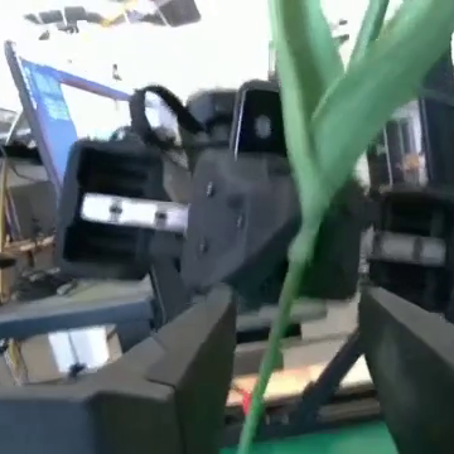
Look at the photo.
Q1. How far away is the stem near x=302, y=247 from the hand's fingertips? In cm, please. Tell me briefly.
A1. About 1.8 cm.

